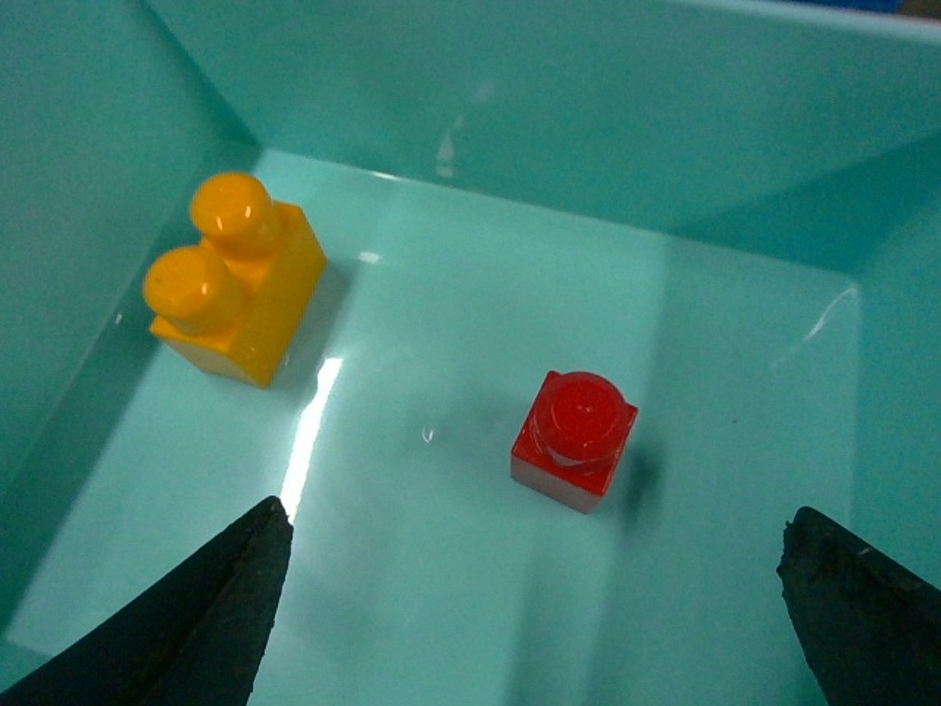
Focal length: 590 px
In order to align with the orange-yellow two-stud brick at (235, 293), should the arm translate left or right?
left
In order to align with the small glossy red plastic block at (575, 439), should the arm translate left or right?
right
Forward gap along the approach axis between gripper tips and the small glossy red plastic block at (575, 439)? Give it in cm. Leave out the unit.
5.5
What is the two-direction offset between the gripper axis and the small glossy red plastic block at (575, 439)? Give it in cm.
right: 1.7; down: 2.8
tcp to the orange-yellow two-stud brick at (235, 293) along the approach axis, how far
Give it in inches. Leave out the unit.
4.1
